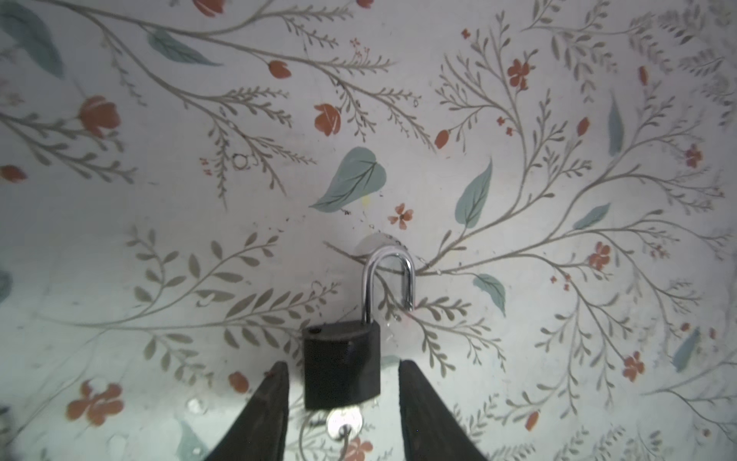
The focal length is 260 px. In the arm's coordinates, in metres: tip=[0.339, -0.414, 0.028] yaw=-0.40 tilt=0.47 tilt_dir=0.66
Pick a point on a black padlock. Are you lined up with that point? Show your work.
Black padlock: pixel (338, 351)
Going straight down, the gripper lands at: (340, 365)
Offset right in the image ≈ -0.001 m
Offset up in the image ≈ 0.006 m
Image right, in the arm's axes = (cos(yaw), sin(yaw)) = (cos(-0.40), sin(-0.40)) = (0.921, -0.389)
Image up, in the arm's axes = (-sin(yaw), cos(yaw)) = (0.389, 0.921)
Move = offset right × image right + offset up × image up = -0.001 × (0.921, -0.389) + 0.006 × (0.389, 0.921) = (0.001, 0.006) m
New position = tip + move = (0.339, -0.414) + (0.001, 0.006) = (0.340, -0.408) m
Distance to move = √(0.001² + 0.006²) = 0.006 m
Lined up (within 0.02 m)? 0.006 < 0.02, so yes
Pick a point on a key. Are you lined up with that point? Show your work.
Key: pixel (345, 423)
Going straight down, the gripper lands at: (340, 365)
Offset right in the image ≈ 0.005 m
Offset up in the image ≈ -0.032 m
Image right, in the arm's axes = (cos(yaw), sin(yaw)) = (cos(-0.40), sin(-0.40)) = (0.921, -0.389)
Image up, in the arm's axes = (-sin(yaw), cos(yaw)) = (0.389, 0.921)
Move = offset right × image right + offset up × image up = 0.005 × (0.921, -0.389) + (-0.032) × (0.389, 0.921) = (-0.008, -0.031) m
New position = tip + move = (0.339, -0.414) + (-0.008, -0.031) = (0.331, -0.445) m
Distance to move = √((-0.008)² + (-0.031)²) = 0.032 m
Lined up (within 0.02 m)? 0.032 ≥ 0.02, so no
